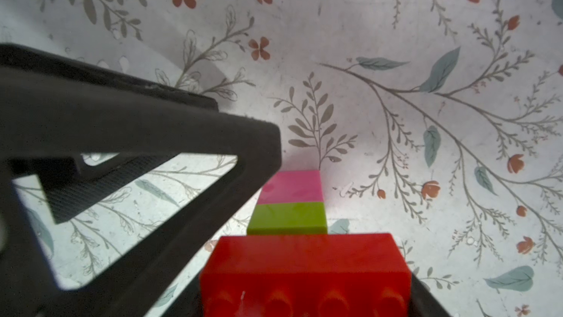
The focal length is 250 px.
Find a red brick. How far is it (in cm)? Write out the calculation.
Pixel: (305, 309)
Edges: (204, 302), (409, 300)
Span in pixels = √((409 - 204)² + (302 - 300)²) = 205 px
Physical span ≈ 5.8 cm
Distance from the camera = focal length · physical span / span in pixels = 250 · 5.8 / 205 = 7.1 cm
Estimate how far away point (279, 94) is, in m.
0.14
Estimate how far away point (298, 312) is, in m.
0.07
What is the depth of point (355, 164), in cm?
15.5
